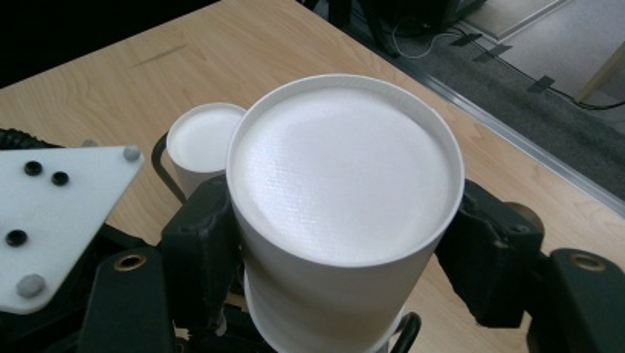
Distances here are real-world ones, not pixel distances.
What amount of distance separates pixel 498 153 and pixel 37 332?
1.351 ft

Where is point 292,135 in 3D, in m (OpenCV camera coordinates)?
(-0.005, -0.011, 0.086)

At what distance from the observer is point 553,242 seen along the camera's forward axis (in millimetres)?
317

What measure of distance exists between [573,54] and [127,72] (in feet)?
5.82

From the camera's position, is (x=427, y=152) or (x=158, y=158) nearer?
(x=427, y=152)

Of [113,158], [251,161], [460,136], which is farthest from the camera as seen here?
[460,136]

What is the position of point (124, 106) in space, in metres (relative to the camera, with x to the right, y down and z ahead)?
(-0.242, -0.090, 0.422)

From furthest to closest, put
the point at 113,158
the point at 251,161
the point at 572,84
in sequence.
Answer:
the point at 572,84, the point at 113,158, the point at 251,161

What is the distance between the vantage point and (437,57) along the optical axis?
1.46 m

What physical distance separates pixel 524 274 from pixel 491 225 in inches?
0.45

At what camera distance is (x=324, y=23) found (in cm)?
52.3

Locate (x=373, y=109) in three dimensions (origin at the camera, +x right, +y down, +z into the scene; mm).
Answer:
(17, -18, 91)

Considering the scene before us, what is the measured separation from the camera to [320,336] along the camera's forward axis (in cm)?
8.9

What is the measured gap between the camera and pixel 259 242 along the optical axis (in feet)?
0.23

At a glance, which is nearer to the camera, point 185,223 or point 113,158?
point 185,223

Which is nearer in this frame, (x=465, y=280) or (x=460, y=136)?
(x=465, y=280)

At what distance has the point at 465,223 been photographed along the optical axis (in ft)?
0.26

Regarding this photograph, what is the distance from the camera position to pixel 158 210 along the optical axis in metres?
0.34

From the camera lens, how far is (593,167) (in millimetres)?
1131

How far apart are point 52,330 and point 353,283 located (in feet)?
0.42

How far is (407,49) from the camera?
4.893ft

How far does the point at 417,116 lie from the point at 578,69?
5.814 feet

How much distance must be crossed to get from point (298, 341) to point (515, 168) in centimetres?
35.6
